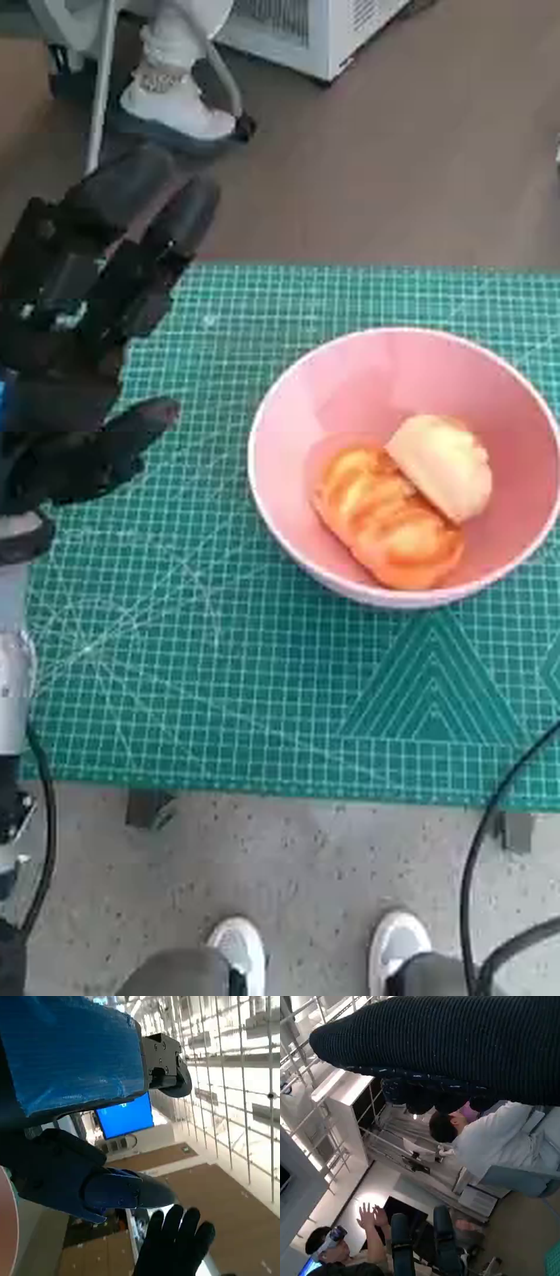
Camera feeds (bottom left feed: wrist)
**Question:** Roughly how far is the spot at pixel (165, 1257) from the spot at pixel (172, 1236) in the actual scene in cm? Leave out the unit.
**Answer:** 3

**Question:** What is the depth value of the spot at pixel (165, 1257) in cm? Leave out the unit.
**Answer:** 30

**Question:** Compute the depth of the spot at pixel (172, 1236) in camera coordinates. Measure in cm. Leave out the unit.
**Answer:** 31

